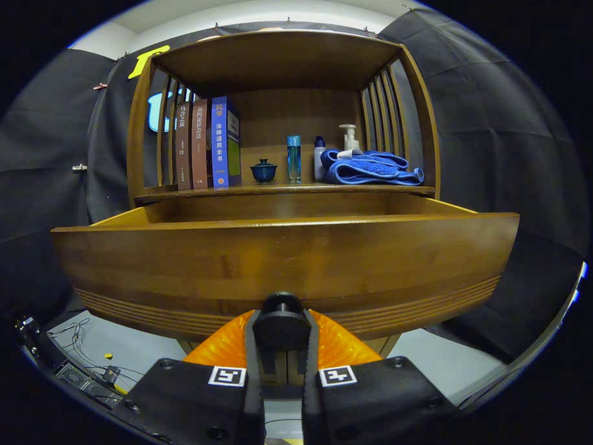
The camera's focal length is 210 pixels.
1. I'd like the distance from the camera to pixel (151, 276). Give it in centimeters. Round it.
~14 centimeters
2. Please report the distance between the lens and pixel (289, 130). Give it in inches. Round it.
~25 inches
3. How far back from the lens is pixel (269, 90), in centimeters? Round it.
~58 centimeters
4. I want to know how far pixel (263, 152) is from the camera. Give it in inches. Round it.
~25 inches
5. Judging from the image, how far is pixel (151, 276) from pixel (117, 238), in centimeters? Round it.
~5 centimeters
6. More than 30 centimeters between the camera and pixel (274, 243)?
no
